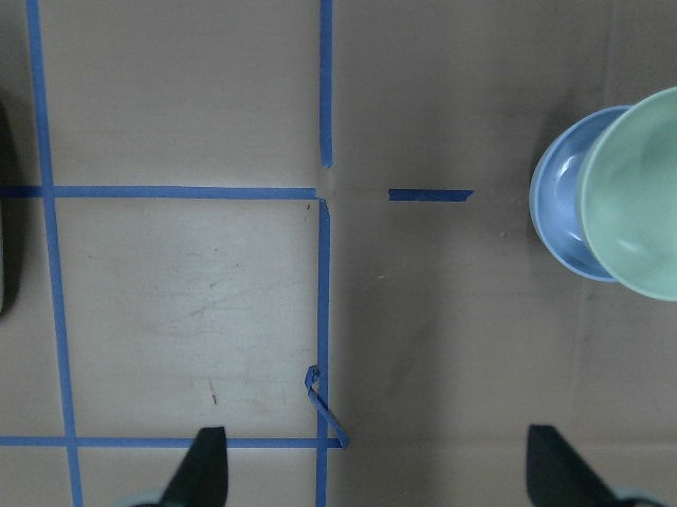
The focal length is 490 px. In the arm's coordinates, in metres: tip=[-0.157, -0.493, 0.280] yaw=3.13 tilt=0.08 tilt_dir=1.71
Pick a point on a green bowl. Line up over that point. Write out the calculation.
Green bowl: pixel (626, 195)
Spot straight below the gripper: (351, 262)
Error right in the picture ≈ 0.200 m
Error up in the picture ≈ 0.062 m
Picture right, in the arm's axes = (cos(yaw), sin(yaw)) = (cos(3.13), sin(3.13)) = (-1.000, 0.012)
Picture up, in the arm's axes = (-sin(yaw), cos(yaw)) = (-0.012, -1.000)
Move = error right × picture right + error up × picture up = 0.200 × (-1.000, 0.012) + 0.062 × (-0.012, -1.000) = (-0.201, -0.060) m
New position = tip + move = (-0.157, -0.493) + (-0.201, -0.060) = (-0.358, -0.553) m
Distance to move = √((-0.201)² + (-0.060)²) = 0.210 m
Already lined up (within 0.02 m)? 0.210 ≥ 0.02, so no
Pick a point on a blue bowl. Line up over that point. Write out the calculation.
Blue bowl: pixel (555, 174)
Spot straight below the gripper: (351, 262)
Error right in the picture ≈ 0.173 m
Error up in the picture ≈ 0.077 m
Picture right, in the arm's axes = (cos(yaw), sin(yaw)) = (cos(3.13), sin(3.13)) = (-1.000, 0.012)
Picture up, in the arm's axes = (-sin(yaw), cos(yaw)) = (-0.012, -1.000)
Move = error right × picture right + error up × picture up = 0.173 × (-1.000, 0.012) + 0.077 × (-0.012, -1.000) = (-0.174, -0.075) m
New position = tip + move = (-0.157, -0.493) + (-0.174, -0.075) = (-0.331, -0.568) m
Distance to move = √((-0.174)² + (-0.075)²) = 0.189 m
Already lined up (within 0.02 m)? 0.189 ≥ 0.02, so no
